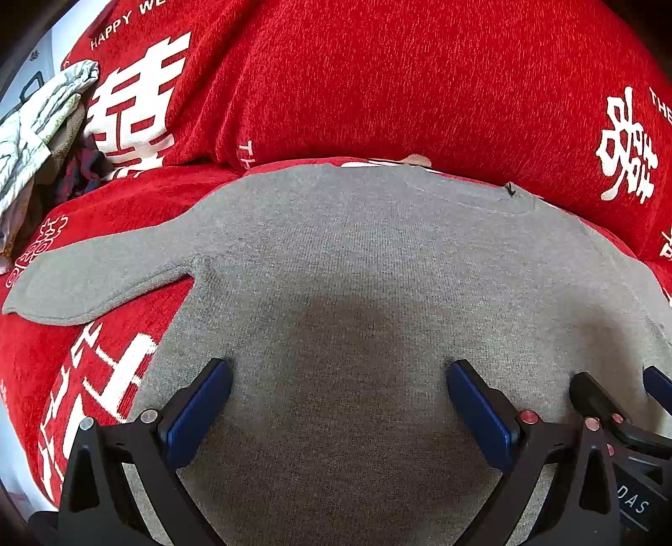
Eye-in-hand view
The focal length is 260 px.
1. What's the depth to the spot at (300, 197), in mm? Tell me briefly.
Roughly 204 mm from the viewpoint.
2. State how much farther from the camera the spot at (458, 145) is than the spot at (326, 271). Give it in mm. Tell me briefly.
Roughly 107 mm.
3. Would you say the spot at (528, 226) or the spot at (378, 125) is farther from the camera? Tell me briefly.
the spot at (378, 125)
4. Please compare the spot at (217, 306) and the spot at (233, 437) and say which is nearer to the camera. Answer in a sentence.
The spot at (233, 437) is in front.
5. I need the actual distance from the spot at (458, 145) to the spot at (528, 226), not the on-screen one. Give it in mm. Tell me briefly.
Somewhere around 130 mm.
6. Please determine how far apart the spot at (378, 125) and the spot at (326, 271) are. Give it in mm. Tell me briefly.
About 220 mm.
